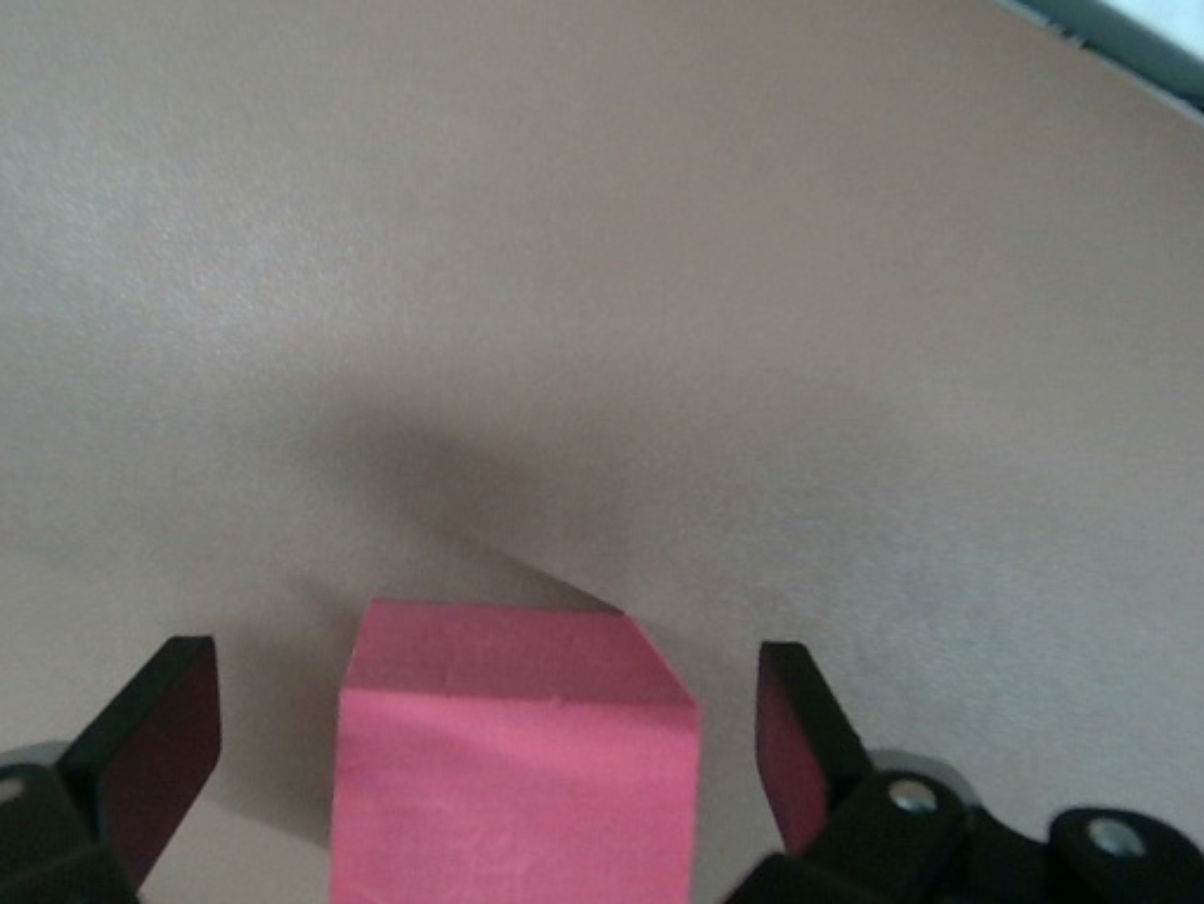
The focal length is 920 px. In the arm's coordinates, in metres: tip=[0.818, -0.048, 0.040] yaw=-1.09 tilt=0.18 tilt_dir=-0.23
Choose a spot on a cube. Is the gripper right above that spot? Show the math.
Cube: at (514, 758)
Going straight down, the gripper lands at: (486, 693)
Gap right in the image ≈ 0.004 m
Gap up in the image ≈ -0.005 m
Image right, in the arm's axes = (cos(yaw), sin(yaw)) = (cos(-1.09), sin(-1.09)) = (0.462, -0.887)
Image up, in the arm's axes = (-sin(yaw), cos(yaw)) = (0.887, 0.462)
Move = gap right · image right + gap up · image up = 0.004 · (0.462, -0.887) + (-0.005) · (0.887, 0.462) = (-0.003, -0.006) m
New position = tip + move = (0.818, -0.048) + (-0.003, -0.006) = (0.815, -0.054) m
Length of the move = √((-0.003)² + (-0.006)²) = 0.007 m
Lined up (within 0.02 m)? 0.007 < 0.02, so yes
